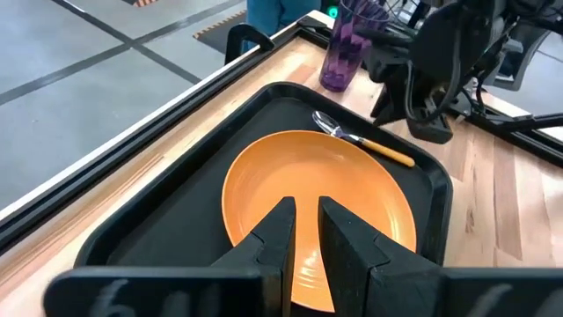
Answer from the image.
Prompt: Is the horizontal gap from the black tray @ (164, 232) to the left edge bigger than half the image width?
1. no
2. yes
Response: 1.

Prompt: If one sentence says the black tray @ (164, 232) is not left of centre and another says the black tray @ (164, 232) is not right of centre, which sentence is wrong, the second or the first?
1. the second
2. the first
Response: 2.

